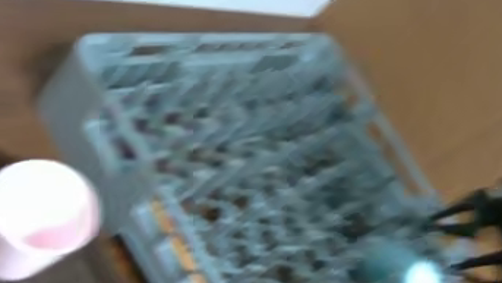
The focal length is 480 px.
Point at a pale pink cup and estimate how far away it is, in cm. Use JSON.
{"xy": [38, 222], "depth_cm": 39.1}
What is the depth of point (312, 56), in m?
0.818
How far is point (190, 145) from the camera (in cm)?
58.4
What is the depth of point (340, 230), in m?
0.705
